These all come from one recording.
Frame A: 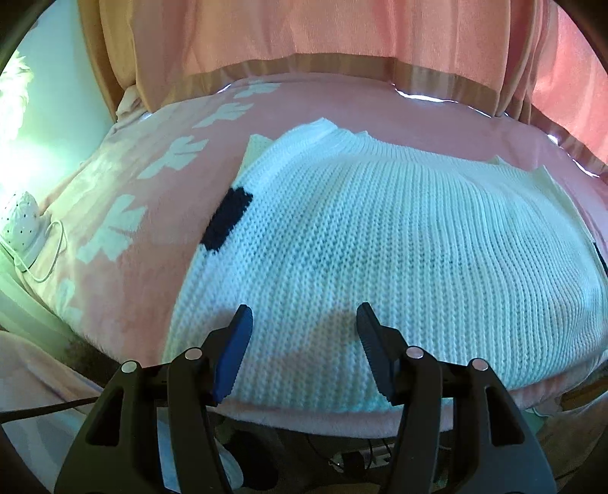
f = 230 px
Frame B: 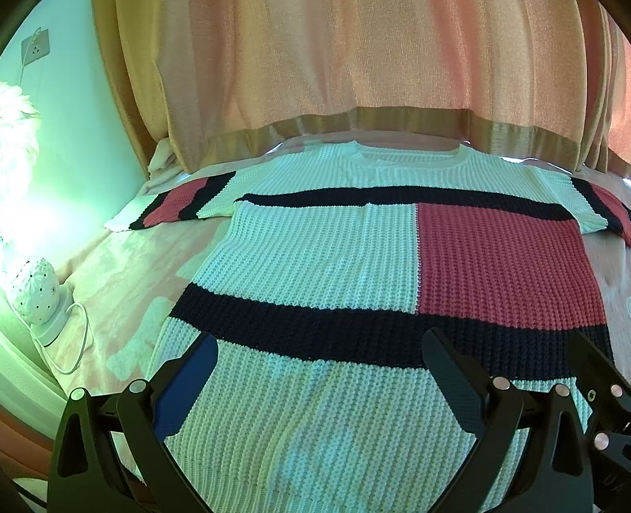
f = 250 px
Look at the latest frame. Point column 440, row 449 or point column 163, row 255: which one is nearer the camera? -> Point column 440, row 449 is in front.
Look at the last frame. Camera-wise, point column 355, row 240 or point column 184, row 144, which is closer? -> Point column 355, row 240 is closest.
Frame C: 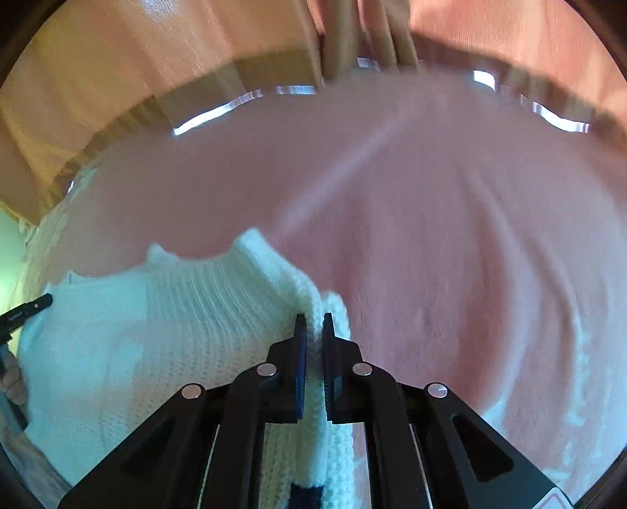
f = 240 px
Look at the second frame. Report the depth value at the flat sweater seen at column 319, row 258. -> Close to 0.247 m.
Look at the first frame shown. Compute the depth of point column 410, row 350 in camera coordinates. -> Estimated at 0.072 m.
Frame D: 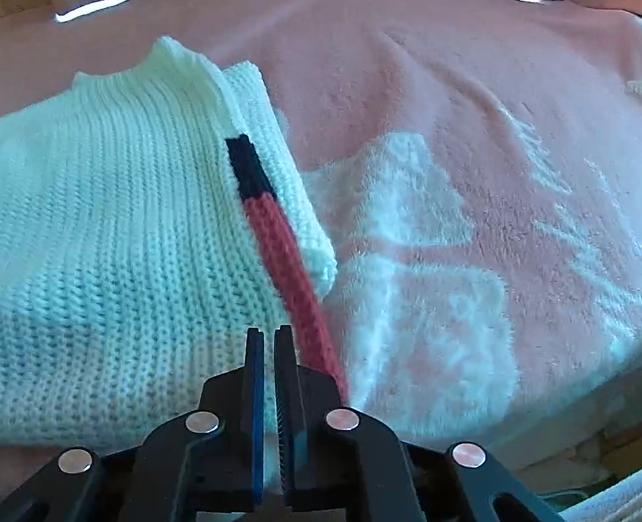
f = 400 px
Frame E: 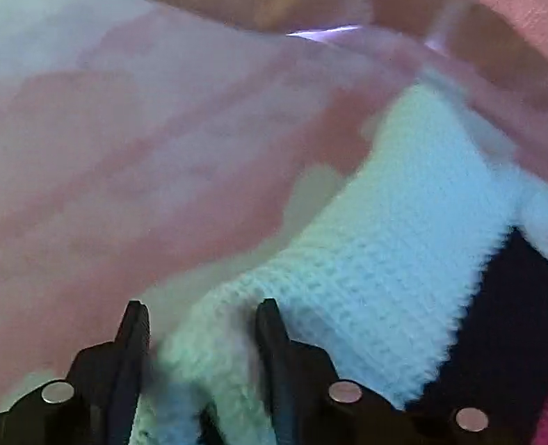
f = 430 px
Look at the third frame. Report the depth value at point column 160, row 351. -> Around 0.141 m.
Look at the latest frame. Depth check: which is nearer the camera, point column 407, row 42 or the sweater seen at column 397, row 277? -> Going with the sweater seen at column 397, row 277.
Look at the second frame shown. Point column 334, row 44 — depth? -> Close to 0.344 m.
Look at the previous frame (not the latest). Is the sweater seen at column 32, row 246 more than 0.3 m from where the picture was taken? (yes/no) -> no
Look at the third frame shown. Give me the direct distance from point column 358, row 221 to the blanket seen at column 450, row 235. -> Straight line: 0.067 m.
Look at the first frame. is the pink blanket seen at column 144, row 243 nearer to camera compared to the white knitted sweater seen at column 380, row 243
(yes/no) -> no
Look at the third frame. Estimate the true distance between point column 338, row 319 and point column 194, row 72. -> Approximately 0.368 m.
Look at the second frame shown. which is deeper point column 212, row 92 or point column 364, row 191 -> That's point column 212, row 92.
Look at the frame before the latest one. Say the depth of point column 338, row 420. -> Around 0.079 m.
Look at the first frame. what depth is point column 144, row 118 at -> Roughly 0.436 m from the viewpoint.
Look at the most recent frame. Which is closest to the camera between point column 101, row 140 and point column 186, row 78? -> Point column 101, row 140 is nearer.
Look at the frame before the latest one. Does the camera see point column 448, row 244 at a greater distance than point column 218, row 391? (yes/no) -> yes
